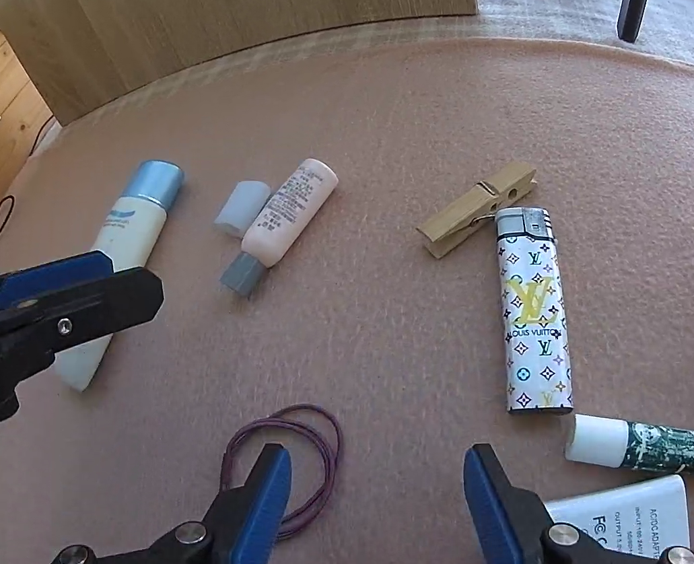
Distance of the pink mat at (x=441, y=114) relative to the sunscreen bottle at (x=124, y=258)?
Best guess: 190 mm.
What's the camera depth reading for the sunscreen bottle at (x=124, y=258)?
About 211 mm from the camera.
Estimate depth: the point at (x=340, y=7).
290 mm or so.
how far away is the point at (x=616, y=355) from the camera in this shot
Looks like 126 mm.
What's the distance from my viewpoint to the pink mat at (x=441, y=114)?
211 mm from the camera.
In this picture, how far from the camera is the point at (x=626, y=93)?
About 182 mm from the camera.
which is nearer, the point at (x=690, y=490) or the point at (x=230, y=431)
The point at (x=690, y=490) is closer.
